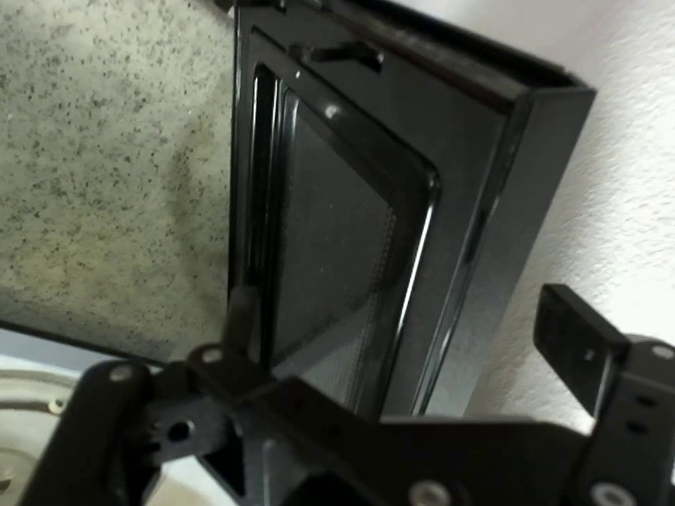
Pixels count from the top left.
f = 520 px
[request] Camera distance of point (352,422)? Reply in plain English.
[reply] The estimated depth of point (352,422) from the camera is 0.09m.
[request] What's the depth of point (614,59) in this frame? Reply in plain English.
[reply] The range from the camera to point (614,59) is 0.43m.
[request] In terms of depth, which comes first from the camera: point (225,284) or point (381,441)? Reply in plain English.
[reply] Comparing point (225,284) with point (381,441), the nearer to the camera is point (381,441).
